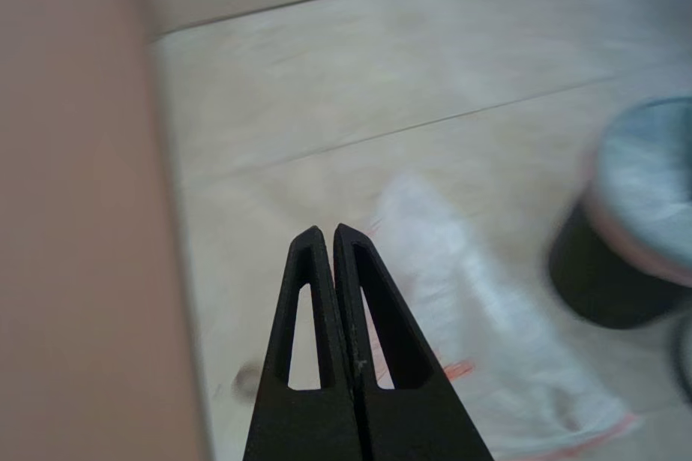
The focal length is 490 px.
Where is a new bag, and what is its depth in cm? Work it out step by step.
Location: (481, 340)
Edges: (374, 217), (577, 452)
Span in the image = √((577 - 374)² + (452 - 217)²) = 311 px
Physical span ≈ 40.4 cm
Depth = focal length · physical span / span in the image = 490 · 40.4 / 311 = 63.7 cm
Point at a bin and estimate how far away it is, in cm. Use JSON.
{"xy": [601, 288], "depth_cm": 70.3}
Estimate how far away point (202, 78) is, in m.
1.129
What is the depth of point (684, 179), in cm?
60.3
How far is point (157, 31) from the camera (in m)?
1.188
